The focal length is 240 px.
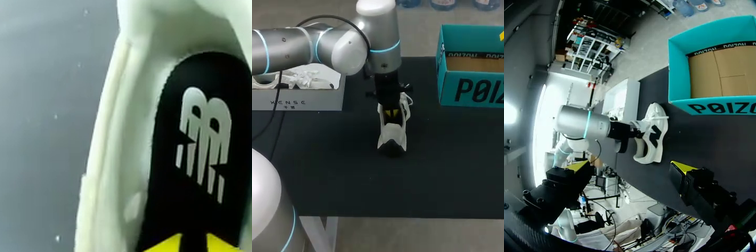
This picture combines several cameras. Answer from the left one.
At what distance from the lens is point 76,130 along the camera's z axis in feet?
0.66

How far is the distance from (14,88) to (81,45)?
3.70 inches

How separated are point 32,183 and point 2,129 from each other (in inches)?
2.99

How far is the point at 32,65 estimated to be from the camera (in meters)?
0.24

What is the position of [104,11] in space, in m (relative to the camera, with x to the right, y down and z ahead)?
(-0.026, -0.109, 0.214)

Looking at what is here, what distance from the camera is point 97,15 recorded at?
21.7 cm

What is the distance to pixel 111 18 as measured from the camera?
0.21 meters

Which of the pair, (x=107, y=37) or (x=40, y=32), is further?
(x=40, y=32)

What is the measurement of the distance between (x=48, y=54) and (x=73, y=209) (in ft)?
0.50

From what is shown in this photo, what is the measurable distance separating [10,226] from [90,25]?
0.717 ft

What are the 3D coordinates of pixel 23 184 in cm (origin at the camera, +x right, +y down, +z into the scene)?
(-10.6, 5.4, 22.2)

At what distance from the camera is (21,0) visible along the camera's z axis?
0.934ft

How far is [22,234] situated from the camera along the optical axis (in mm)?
217

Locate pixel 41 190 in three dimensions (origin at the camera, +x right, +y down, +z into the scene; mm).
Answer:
(-82, 57, 210)

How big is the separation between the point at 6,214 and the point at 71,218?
0.315ft

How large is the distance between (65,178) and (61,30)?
0.15 m

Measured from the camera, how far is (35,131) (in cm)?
22.2

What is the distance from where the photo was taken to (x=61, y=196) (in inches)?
7.88

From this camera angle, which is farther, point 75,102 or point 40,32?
point 40,32

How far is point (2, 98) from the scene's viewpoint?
0.834ft

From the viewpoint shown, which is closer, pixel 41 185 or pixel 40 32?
pixel 41 185
